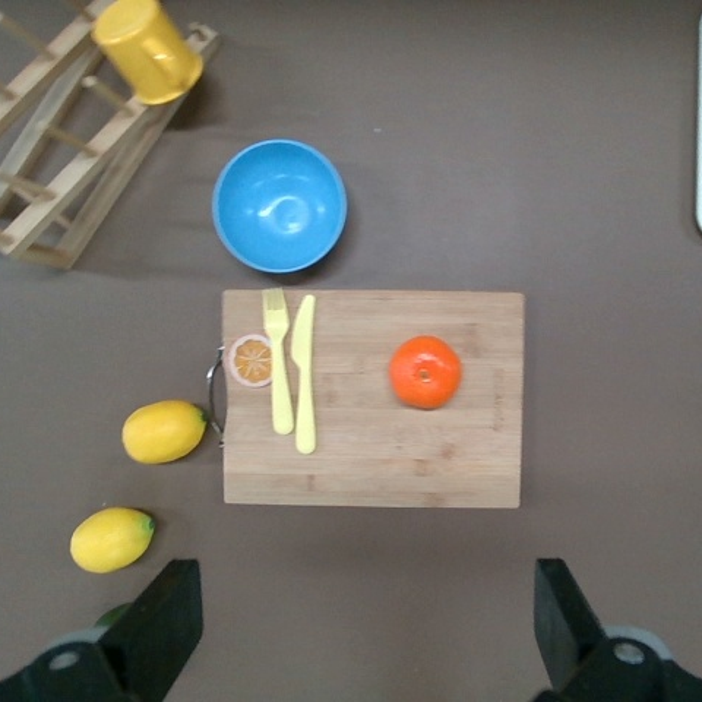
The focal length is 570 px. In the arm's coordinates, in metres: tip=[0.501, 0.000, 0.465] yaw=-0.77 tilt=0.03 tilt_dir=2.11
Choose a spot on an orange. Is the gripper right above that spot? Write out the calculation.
Orange: at (426, 372)
Going straight down, the gripper lands at: (409, 387)
Gap right in the picture: about 0.017 m
Gap up in the picture: about 0.015 m
Picture right, in the arm's axes = (cos(yaw), sin(yaw)) = (cos(-0.77), sin(-0.77)) = (0.718, -0.696)
Picture up, in the arm's axes = (-sin(yaw), cos(yaw)) = (0.696, 0.718)
Move = gap right * picture right + gap up * picture up = 0.017 * (0.718, -0.696) + 0.015 * (0.696, 0.718) = (0.023, -0.001) m
New position = tip + move = (0.501, 0.000) + (0.023, -0.001) = (0.524, -0.001) m
Length of the move = sqrt(0.023^2 + (-0.001)^2) = 0.023 m
Lined up (within 0.02 m)? 0.023 >= 0.02, so no
